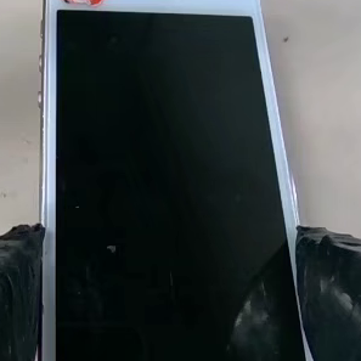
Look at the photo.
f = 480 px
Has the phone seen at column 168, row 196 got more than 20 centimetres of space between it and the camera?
no
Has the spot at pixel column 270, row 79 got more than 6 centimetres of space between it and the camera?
yes
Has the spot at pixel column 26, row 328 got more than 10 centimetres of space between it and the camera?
no
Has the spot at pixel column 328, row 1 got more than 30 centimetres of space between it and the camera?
no
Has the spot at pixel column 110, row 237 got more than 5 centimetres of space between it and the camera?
yes
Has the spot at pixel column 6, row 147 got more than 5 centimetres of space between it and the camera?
yes
